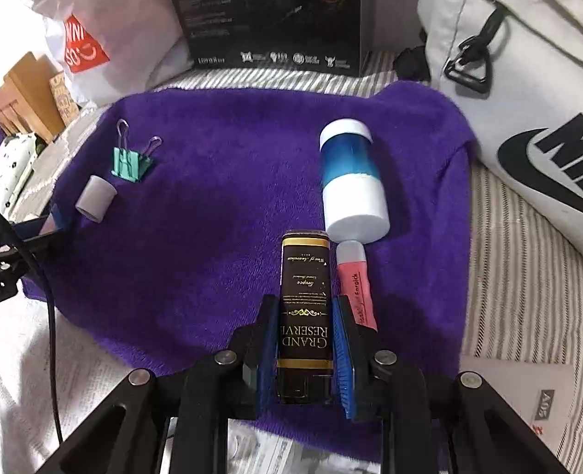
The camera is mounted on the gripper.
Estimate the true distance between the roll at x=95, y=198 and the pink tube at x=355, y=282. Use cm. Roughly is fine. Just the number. 21
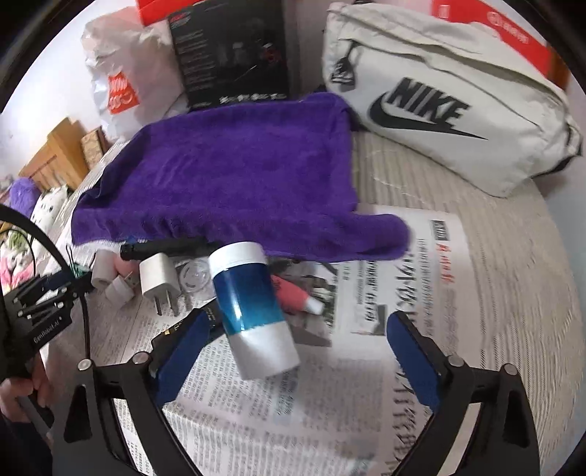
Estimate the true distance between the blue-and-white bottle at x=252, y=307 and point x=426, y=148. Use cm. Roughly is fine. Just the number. 26
